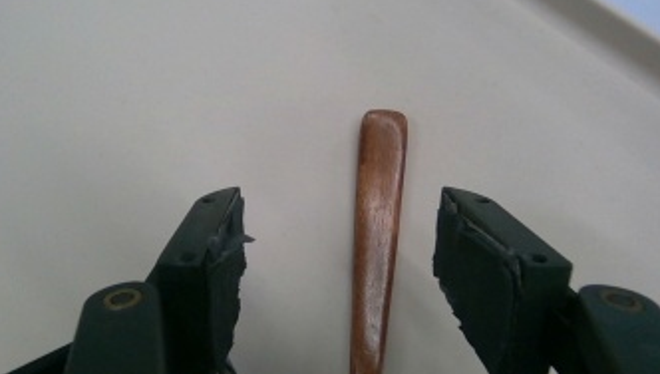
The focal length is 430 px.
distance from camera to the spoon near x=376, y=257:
145 millimeters
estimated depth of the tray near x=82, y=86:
175 millimeters
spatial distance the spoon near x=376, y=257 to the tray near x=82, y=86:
139 millimeters
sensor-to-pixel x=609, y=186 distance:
147 millimeters
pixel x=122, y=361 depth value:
54 millimeters
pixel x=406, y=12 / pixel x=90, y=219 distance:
145 millimeters
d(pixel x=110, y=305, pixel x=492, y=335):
65 millimeters
